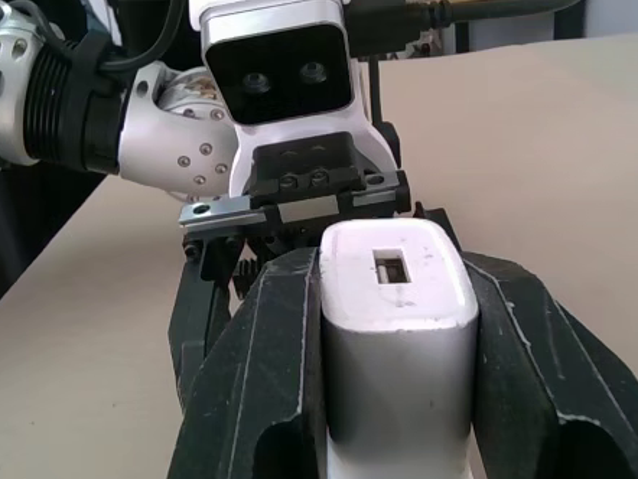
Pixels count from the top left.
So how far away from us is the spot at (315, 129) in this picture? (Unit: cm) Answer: Depth: 18.9cm.
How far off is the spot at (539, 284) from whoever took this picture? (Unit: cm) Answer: 7.6cm or so.
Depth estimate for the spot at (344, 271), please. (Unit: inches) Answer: 3.4in.
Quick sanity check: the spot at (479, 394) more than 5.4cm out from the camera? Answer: yep
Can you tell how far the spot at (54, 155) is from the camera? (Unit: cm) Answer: 27.2cm.
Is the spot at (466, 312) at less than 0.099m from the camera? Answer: yep
